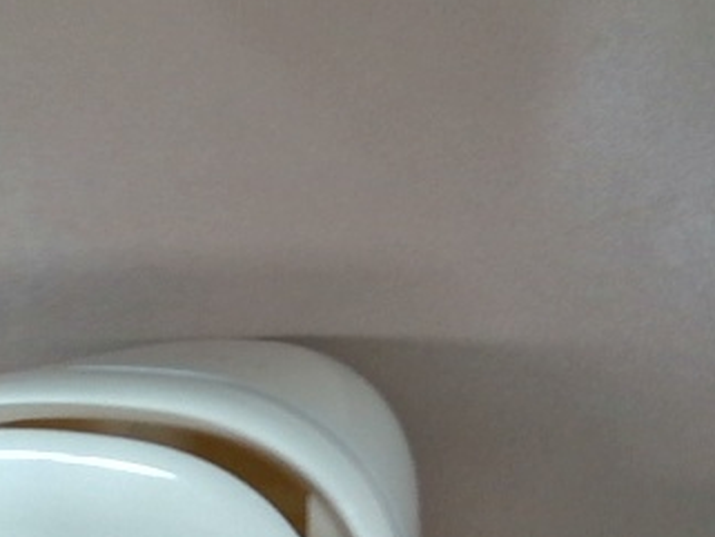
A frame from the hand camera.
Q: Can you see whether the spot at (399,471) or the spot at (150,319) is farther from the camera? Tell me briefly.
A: The spot at (150,319), by depth.
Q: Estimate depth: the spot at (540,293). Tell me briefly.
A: Around 29.9 centimetres.
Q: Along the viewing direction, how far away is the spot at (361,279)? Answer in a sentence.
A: Its depth is about 30.6 centimetres.
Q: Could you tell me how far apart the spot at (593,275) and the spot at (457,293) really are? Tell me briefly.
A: Roughly 4.7 centimetres in a straight line.
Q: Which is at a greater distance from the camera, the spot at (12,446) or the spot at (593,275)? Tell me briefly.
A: The spot at (593,275), I'd say.
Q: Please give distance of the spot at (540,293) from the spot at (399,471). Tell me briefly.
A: About 8.0 centimetres apart.
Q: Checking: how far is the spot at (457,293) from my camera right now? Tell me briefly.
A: Approximately 30.2 centimetres.
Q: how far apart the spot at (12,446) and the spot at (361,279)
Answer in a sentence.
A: It's about 16.4 centimetres.
